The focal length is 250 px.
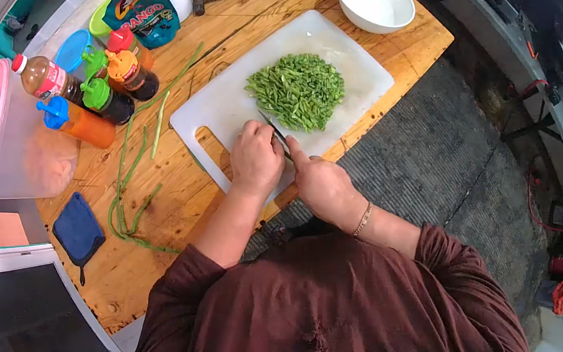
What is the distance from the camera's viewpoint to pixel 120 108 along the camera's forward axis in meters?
0.439

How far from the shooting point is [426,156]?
1265 mm

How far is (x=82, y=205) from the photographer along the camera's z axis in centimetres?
41.9

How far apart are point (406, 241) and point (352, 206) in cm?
9.9

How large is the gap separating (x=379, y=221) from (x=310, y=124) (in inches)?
8.14

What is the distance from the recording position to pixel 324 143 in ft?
1.439

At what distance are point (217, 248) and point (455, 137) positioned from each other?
1547 mm

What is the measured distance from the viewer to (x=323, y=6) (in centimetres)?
47.3

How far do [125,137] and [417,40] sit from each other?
0.707m

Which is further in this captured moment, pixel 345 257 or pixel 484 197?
pixel 484 197

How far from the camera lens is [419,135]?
1282 mm

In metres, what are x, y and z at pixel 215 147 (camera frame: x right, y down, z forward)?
(-0.122, -0.052, 0.445)

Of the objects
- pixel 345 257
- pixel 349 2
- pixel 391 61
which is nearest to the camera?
pixel 345 257

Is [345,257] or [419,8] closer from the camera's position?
[345,257]

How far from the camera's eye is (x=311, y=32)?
1.489 feet

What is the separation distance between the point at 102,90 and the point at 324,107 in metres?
0.413

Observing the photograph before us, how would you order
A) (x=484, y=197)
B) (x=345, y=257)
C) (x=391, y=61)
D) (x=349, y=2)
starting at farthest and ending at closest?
(x=484, y=197) > (x=391, y=61) > (x=349, y=2) > (x=345, y=257)

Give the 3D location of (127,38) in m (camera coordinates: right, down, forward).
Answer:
(-0.299, -0.258, 0.354)

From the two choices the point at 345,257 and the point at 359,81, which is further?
the point at 359,81

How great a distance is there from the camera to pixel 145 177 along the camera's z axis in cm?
44.0

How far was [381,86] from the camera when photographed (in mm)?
446

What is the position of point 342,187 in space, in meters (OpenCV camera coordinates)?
(0.087, 0.018, 0.347)

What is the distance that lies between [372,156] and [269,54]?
0.966 meters
